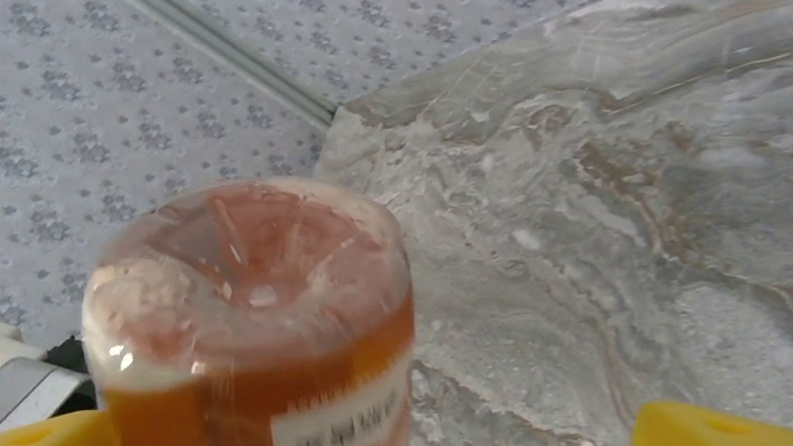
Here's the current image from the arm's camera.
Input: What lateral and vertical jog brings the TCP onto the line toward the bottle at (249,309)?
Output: Left by 0.022 metres; up by 0.022 metres
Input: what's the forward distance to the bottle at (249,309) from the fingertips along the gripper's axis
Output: About 0.005 metres
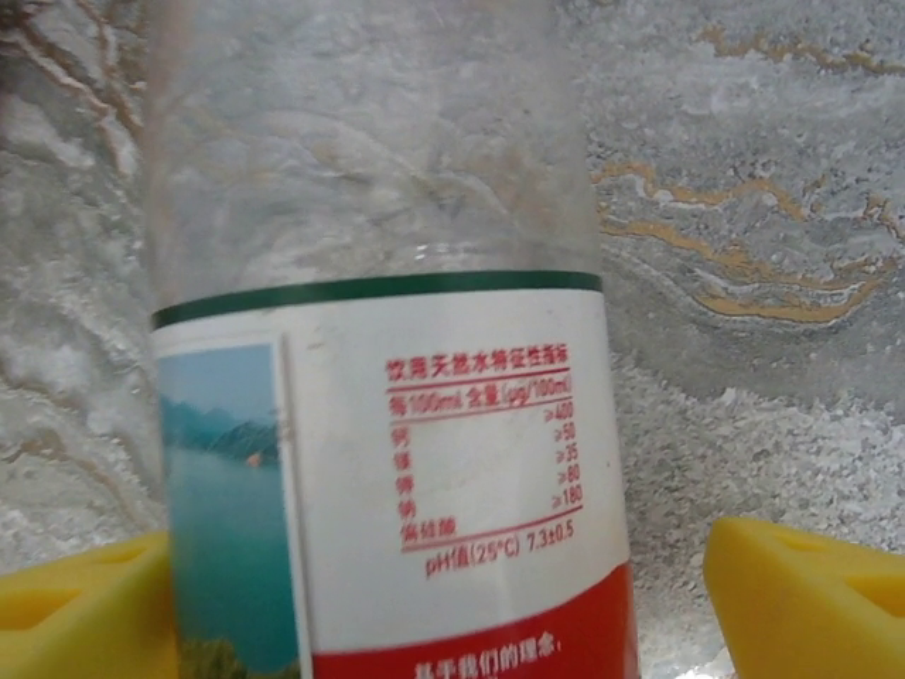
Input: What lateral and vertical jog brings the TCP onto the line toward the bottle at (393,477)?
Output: Left by 0.008 metres; up by 0.032 metres
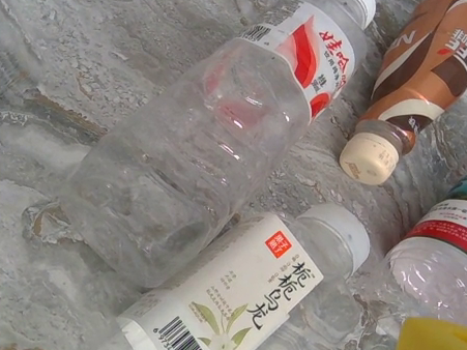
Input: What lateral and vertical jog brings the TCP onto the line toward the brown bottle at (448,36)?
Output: Right by 0.164 metres; up by 0.048 metres
